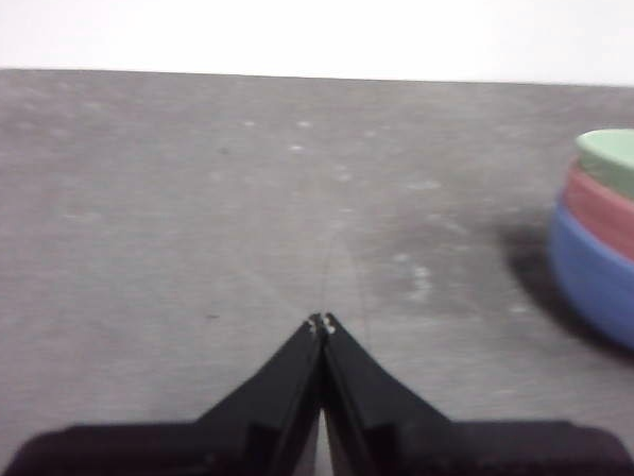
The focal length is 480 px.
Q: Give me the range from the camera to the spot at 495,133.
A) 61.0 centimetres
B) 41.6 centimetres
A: A) 61.0 centimetres
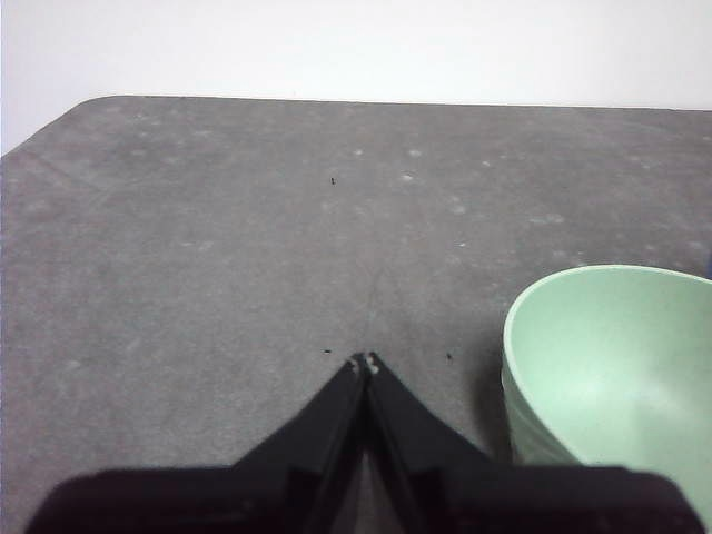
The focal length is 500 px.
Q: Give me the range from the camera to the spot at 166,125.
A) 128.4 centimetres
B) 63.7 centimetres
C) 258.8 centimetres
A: B) 63.7 centimetres
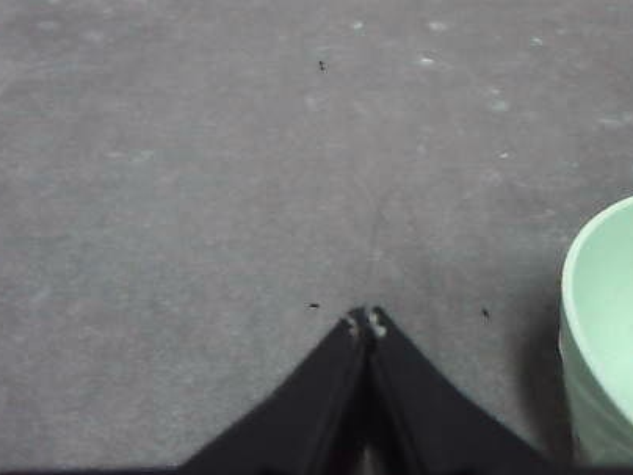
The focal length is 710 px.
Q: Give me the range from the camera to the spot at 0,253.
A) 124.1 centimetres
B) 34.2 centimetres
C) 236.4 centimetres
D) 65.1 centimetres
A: B) 34.2 centimetres
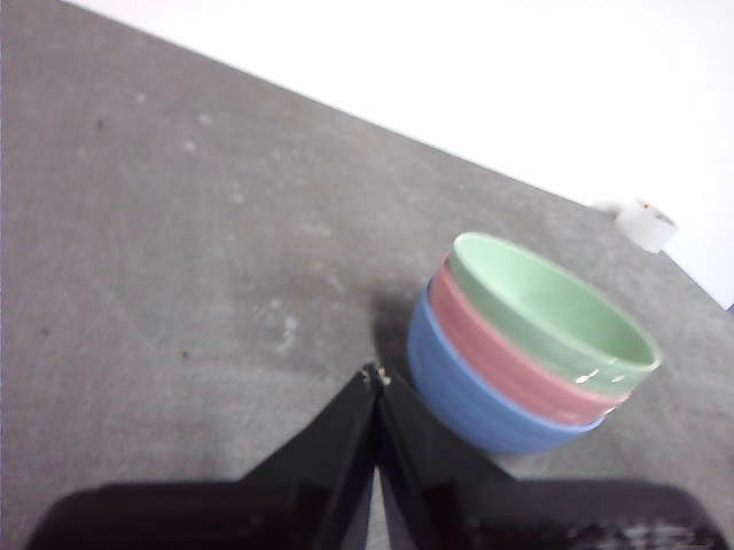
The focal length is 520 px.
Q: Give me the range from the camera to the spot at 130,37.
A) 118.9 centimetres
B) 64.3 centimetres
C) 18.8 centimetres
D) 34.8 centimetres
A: B) 64.3 centimetres
